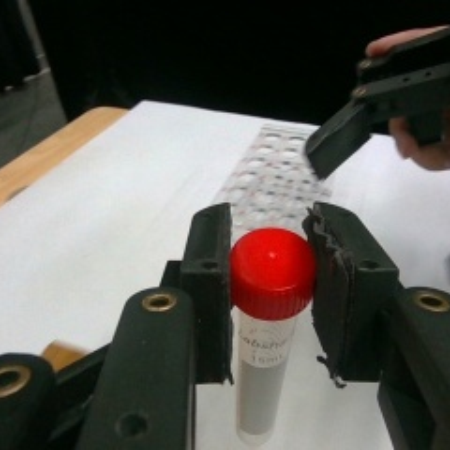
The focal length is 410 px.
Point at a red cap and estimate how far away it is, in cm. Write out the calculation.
Location: (272, 261)
Opposite edges: (272, 229), (272, 319)
Size in pixels = 319 − 229 = 90 px
True size ≈ 2.2 cm
Distance from the camera = focal length × true size / size in pixels = 410 × 2.2 / 90 = 10.0 cm
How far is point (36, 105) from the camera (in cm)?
215.6
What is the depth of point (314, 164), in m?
0.22
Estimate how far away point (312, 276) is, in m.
0.09
